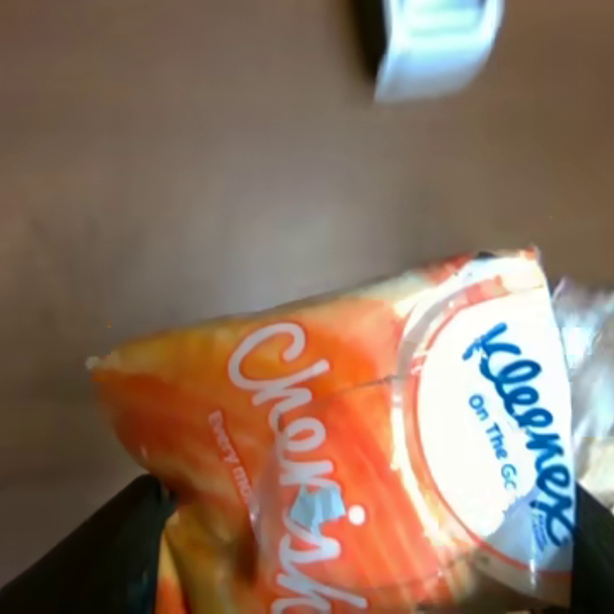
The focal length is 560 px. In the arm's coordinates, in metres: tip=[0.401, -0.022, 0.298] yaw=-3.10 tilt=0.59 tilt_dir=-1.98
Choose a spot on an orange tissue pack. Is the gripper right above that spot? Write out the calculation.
Orange tissue pack: at (379, 425)
Where the gripper would land: (325, 504)
Error right in the image: about 0.000 m
Error up in the image: about 0.017 m
Image right, in the arm's axes = (cos(yaw), sin(yaw)) = (cos(-3.10), sin(-3.10)) = (-0.999, -0.042)
Image up, in the arm's axes = (-sin(yaw), cos(yaw)) = (0.042, -0.999)
Move = error right * image right + error up * image up = 0.000 * (-0.999, -0.042) + 0.017 * (0.042, -0.999) = (0.001, -0.017) m
Target = tip + move = (0.401, -0.022) + (0.001, -0.017) = (0.402, -0.039) m
Length of the move = sqrt(0.001^2 + (-0.017)^2) = 0.017 m
Lined up (within 0.02 m)? 0.017 < 0.02, so yes
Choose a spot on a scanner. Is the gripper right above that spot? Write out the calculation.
Scanner: at (437, 41)
Where the gripper would land: (325, 504)
Error right in the image: about 0.148 m
Error up in the image: about 0.240 m
Image right, in the arm's axes = (cos(yaw), sin(yaw)) = (cos(-3.10), sin(-3.10)) = (-0.999, -0.042)
Image up, in the arm's axes = (-sin(yaw), cos(yaw)) = (0.042, -0.999)
Move = error right * image right + error up * image up = 0.148 * (-0.999, -0.042) + 0.240 * (0.042, -0.999) = (-0.138, -0.246) m
Target = tip + move = (0.401, -0.022) + (-0.138, -0.246) = (0.263, -0.268) m
Length of the move = sqrt((-0.138)^2 + (-0.246)^2) = 0.282 m
Lined up (within 0.02 m)? 0.282 >= 0.02, so no
